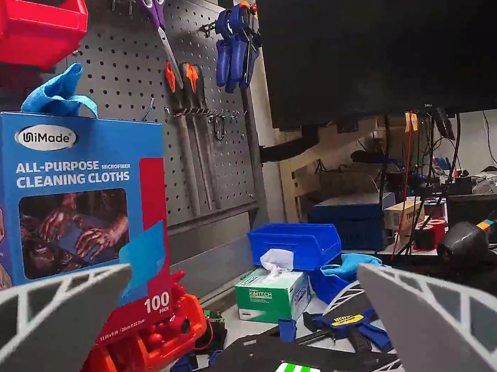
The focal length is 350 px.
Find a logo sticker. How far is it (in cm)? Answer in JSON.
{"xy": [42, 136], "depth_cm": 29.8}
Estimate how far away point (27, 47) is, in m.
0.40
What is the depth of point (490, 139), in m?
1.99
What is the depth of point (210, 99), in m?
0.78
